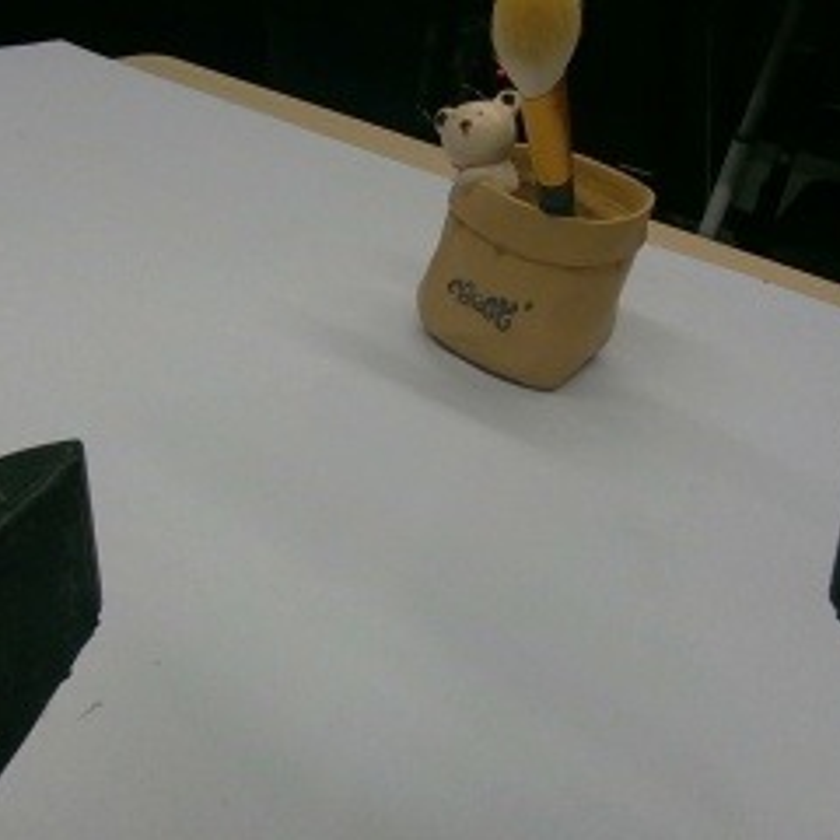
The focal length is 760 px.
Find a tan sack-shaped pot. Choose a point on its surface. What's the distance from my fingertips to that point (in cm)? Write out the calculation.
Where the fingertips would meet: at (457, 463), depth ≈ 11.2 cm
Tan sack-shaped pot: at (526, 278), depth ≈ 28.8 cm
Forward = object depth - fingertip depth = 28.8 - 11.2 = 17.6 cm
Right of the fingertips ≈ 4.0 cm
Down from the fingertips ≈ -6.0 cm
Straight-line distance = √(forward² + right² + down²) = √(17.6² + 4.0² + (-6.0)²) = 19.0 cm
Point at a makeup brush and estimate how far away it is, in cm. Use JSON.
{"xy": [544, 54], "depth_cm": 19.5}
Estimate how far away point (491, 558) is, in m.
0.24
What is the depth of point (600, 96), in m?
1.95
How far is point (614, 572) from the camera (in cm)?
24.4
